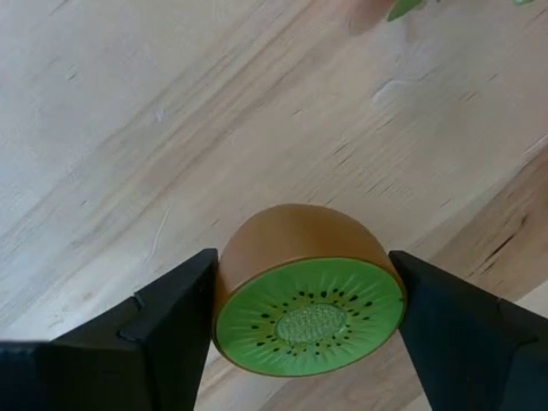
Looking at the brown half kiwi seen at (303, 290) and point (222, 244), the one further back is point (222, 244).
The distance between the lens and point (537, 133) is 122 mm.
Between point (175, 296) and point (97, 241), the one closer to the camera is point (175, 296).
The z-distance from the camera to point (354, 239) is 89 mm.
Point (75, 208) has a depth from the camera of 112 mm.
